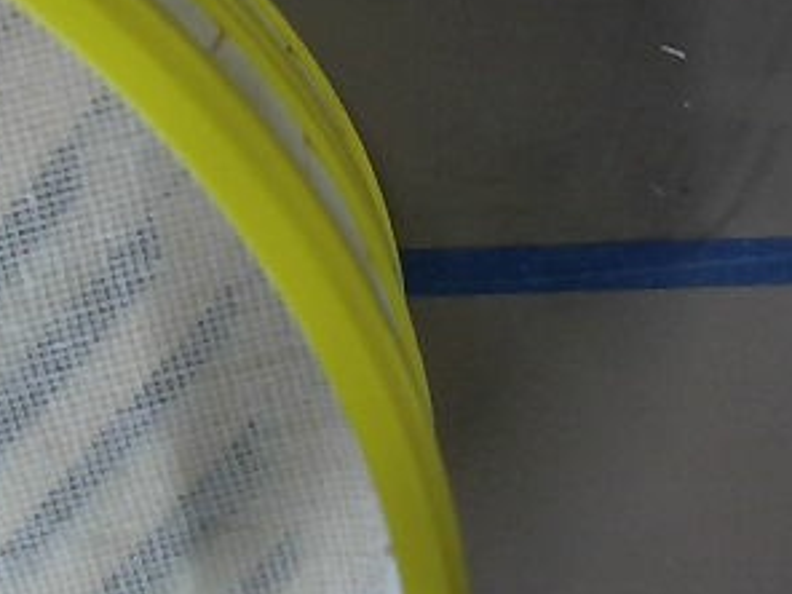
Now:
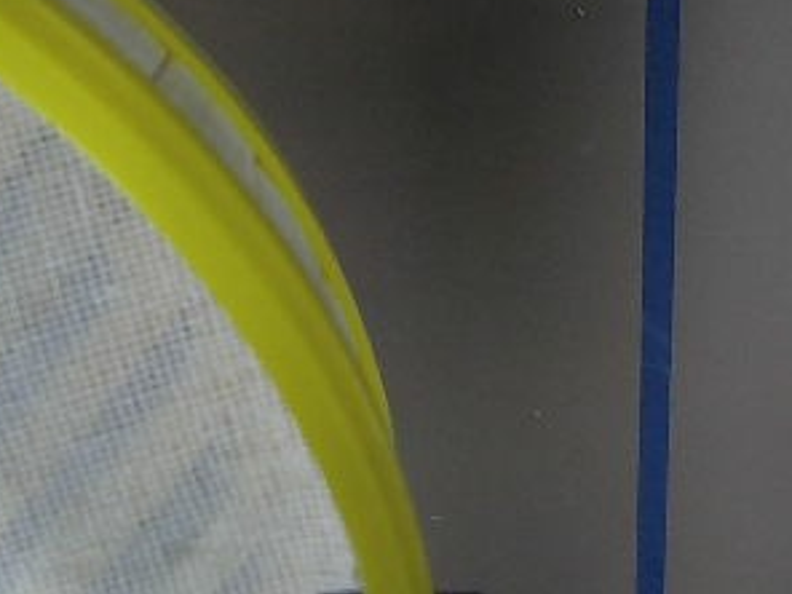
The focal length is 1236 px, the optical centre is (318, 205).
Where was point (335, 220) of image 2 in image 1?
out of view
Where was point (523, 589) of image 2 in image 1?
out of view
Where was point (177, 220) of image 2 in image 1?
moved
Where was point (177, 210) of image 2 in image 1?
moved
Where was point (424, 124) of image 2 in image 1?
out of view
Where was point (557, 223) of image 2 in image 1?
out of view
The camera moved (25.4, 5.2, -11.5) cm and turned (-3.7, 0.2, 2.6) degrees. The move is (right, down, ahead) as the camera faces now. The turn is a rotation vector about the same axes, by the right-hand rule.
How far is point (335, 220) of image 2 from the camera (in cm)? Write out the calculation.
Match in image 1: out of view, so can't triangulate
Estimated depth ≈ 38.5 cm
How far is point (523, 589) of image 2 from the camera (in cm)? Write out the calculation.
Match in image 1: out of view, so can't triangulate
Estimated depth ≈ 42.9 cm
